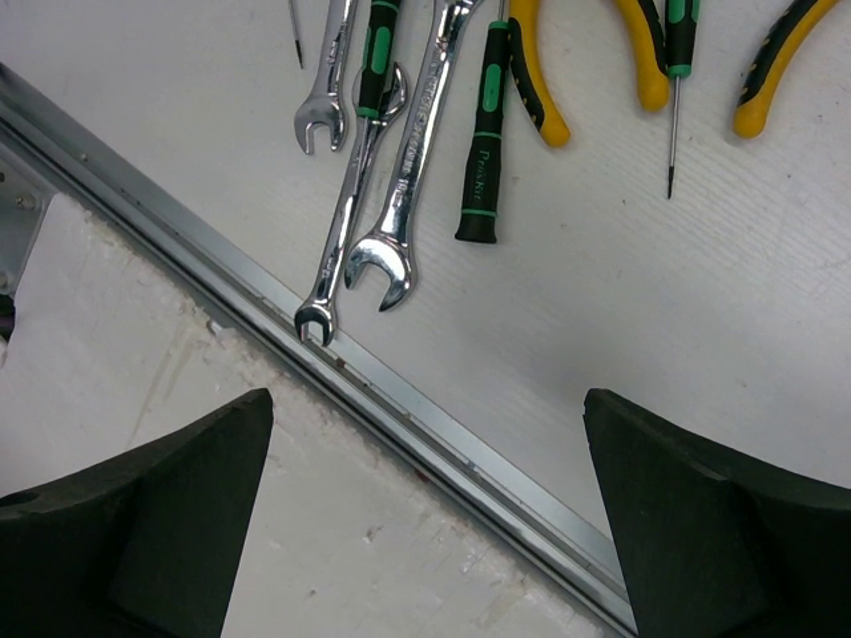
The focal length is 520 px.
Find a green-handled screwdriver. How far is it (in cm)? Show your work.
Location: (476, 229)
Edges: (475, 242), (509, 30)
Size in the image = √((509 − 475)² + (242 − 30)²) = 215 px
Physical size ≈ 9.4 cm
Depth = focal length × physical size ÷ size in the image = 520 × 9.4 ÷ 215 = 22.7 cm
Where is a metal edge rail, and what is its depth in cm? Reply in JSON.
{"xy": [222, 278], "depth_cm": 30.8}
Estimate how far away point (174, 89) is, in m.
0.30
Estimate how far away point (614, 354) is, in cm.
24.0
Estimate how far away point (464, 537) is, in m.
0.27
